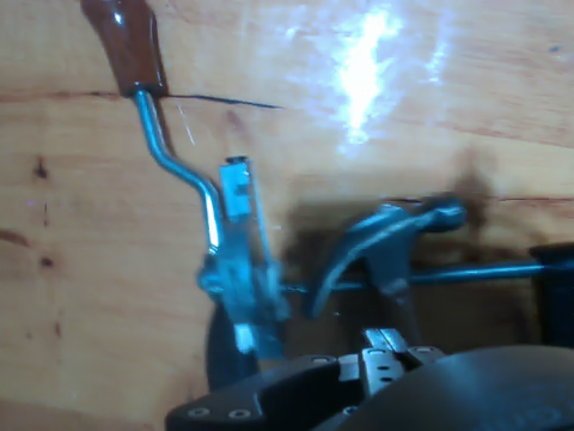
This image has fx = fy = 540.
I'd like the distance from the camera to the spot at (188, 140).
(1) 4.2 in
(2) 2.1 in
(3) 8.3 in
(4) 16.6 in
(4)

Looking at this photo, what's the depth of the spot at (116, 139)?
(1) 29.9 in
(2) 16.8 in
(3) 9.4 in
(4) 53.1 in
(2)

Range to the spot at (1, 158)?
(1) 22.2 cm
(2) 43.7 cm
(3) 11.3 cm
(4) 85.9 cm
(2)

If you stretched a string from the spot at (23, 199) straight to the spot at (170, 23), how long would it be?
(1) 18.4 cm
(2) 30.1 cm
(1)

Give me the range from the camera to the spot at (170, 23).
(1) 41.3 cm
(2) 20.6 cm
(1)

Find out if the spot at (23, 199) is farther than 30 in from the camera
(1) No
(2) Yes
(1)

